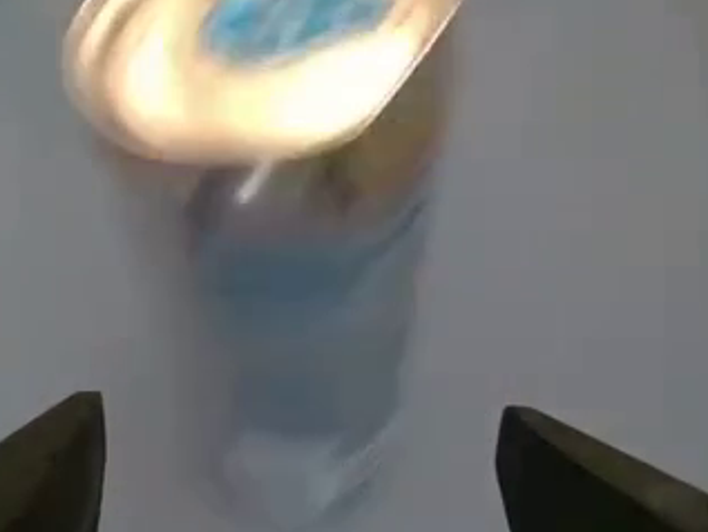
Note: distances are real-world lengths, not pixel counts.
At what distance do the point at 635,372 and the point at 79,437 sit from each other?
0.608 feet

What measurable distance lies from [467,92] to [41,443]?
0.251 m

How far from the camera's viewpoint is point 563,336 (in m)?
0.234

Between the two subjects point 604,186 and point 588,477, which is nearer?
point 588,477

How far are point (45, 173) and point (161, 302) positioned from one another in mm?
79

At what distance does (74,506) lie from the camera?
8.1 cm

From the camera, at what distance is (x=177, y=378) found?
21.6cm

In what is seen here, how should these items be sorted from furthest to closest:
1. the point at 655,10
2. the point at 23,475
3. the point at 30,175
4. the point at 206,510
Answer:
the point at 655,10 → the point at 30,175 → the point at 206,510 → the point at 23,475

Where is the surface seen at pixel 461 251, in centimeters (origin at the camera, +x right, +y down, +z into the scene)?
(3.4, -0.4, 25.3)

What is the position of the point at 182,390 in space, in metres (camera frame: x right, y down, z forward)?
(-0.053, 0.038, 0.214)

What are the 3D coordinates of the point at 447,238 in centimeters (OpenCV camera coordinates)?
(3.0, -0.9, 25.6)

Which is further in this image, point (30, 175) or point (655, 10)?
point (655, 10)

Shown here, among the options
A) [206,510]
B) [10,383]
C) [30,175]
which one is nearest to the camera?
[206,510]

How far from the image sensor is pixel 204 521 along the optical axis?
0.190 metres

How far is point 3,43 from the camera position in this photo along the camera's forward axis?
1.019 feet

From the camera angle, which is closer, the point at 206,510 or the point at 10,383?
the point at 206,510

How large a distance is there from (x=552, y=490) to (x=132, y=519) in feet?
0.444

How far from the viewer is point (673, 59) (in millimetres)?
317

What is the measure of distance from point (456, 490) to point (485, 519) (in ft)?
0.034

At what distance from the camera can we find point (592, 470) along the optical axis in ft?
0.282

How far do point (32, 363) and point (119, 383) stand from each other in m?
0.030

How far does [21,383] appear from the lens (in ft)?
0.696

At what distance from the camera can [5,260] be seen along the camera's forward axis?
240 millimetres
